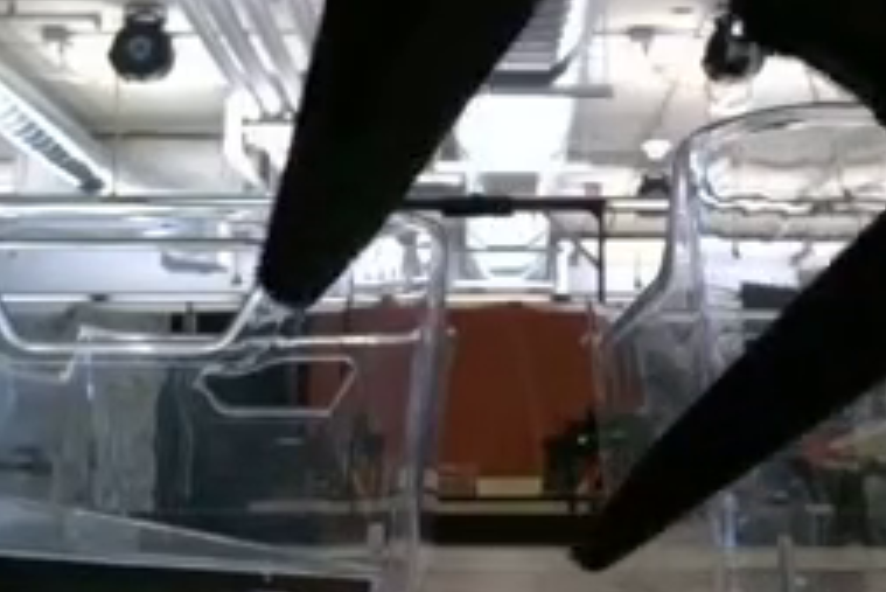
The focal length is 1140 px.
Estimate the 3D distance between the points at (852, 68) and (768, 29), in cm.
1.7
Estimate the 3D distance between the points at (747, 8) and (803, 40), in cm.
1.2
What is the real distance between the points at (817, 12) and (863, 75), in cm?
1.4
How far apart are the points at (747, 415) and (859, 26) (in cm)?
10.6
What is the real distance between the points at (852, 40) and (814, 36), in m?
0.008
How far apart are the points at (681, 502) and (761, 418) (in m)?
0.013
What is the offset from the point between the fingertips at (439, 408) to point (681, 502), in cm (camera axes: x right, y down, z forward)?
2.6, 0.9, -1.7
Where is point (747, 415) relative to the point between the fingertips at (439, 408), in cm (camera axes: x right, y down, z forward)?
3.2, 0.0, -2.1
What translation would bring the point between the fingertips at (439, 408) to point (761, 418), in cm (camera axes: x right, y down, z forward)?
3.3, 0.0, -2.1
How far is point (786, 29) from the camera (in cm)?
20.6
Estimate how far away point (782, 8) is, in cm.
20.3
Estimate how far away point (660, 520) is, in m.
0.121
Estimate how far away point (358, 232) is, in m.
0.146
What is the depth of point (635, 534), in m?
0.122
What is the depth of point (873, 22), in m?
0.191
